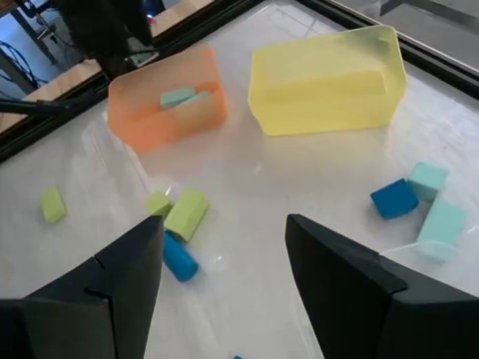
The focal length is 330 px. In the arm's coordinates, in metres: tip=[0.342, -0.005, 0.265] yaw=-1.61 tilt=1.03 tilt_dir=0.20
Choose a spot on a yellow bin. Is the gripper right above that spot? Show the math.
Yellow bin: pixel (328, 80)
Going straight down, the gripper lands at: (311, 349)
Error right in the image ≈ 0.092 m
Error up in the image ≈ 0.351 m
Image right, in the arm's axes = (cos(yaw), sin(yaw)) = (cos(-1.61), sin(-1.61)) = (-0.039, -0.999)
Image up, in the arm's axes = (-sin(yaw), cos(yaw)) = (0.999, -0.039)
Move = error right * image right + error up * image up = 0.092 * (-0.039, -0.999) + 0.351 * (0.999, -0.039) = (0.347, -0.106) m
Goal = tip + move = (0.342, -0.005) + (0.347, -0.106) = (0.689, -0.111) m
Length of the move = sqrt(0.347^2 + (-0.106)^2) = 0.363 m
Lined up (within 0.02 m)? 0.363 >= 0.02, so no
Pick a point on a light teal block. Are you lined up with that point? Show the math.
Light teal block: pixel (428, 176)
Going straight down, the gripper lands at: (311, 349)
Error right in the image ≈ 0.151 m
Error up in the image ≈ 0.152 m
Image right, in the arm's axes = (cos(yaw), sin(yaw)) = (cos(-1.61), sin(-1.61)) = (-0.039, -0.999)
Image up, in the arm's axes = (-sin(yaw), cos(yaw)) = (0.999, -0.039)
Move = error right * image right + error up * image up = 0.151 * (-0.039, -0.999) + 0.152 * (0.999, -0.039) = (0.146, -0.157) m
Goal = tip + move = (0.342, -0.005) + (0.146, -0.157) = (0.488, -0.162) m
Length of the move = sqrt(0.146^2 + (-0.157)^2) = 0.214 m
Lined up (within 0.02 m)? 0.214 >= 0.02, so no
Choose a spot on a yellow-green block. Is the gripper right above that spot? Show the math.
Yellow-green block: pixel (191, 205)
Going straight down, the gripper lands at: (311, 349)
Error right in the image ≈ -0.116 m
Error up in the image ≈ 0.166 m
Image right, in the arm's axes = (cos(yaw), sin(yaw)) = (cos(-1.61), sin(-1.61)) = (-0.039, -0.999)
Image up, in the arm's axes = (-sin(yaw), cos(yaw)) = (0.999, -0.039)
Move = error right * image right + error up * image up = -0.116 * (-0.039, -0.999) + 0.166 * (0.999, -0.039) = (0.170, 0.109) m
Goal = tip + move = (0.342, -0.005) + (0.170, 0.109) = (0.512, 0.104) m
Length of the move = sqrt(0.170^2 + 0.109^2) = 0.202 m
Lined up (within 0.02 m)? 0.202 >= 0.02, so no
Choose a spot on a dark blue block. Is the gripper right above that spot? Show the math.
Dark blue block: pixel (395, 199)
Going straight down, the gripper lands at: (311, 349)
Error right in the image ≈ 0.115 m
Error up in the image ≈ 0.135 m
Image right, in the arm's axes = (cos(yaw), sin(yaw)) = (cos(-1.61), sin(-1.61)) = (-0.039, -0.999)
Image up, in the arm's axes = (-sin(yaw), cos(yaw)) = (0.999, -0.039)
Move = error right * image right + error up * image up = 0.115 * (-0.039, -0.999) + 0.135 * (0.999, -0.039) = (0.130, -0.120) m
Goal = tip + move = (0.342, -0.005) + (0.130, -0.120) = (0.472, -0.125) m
Length of the move = sqrt(0.130^2 + (-0.120)^2) = 0.177 m
Lined up (within 0.02 m)? 0.177 >= 0.02, so no
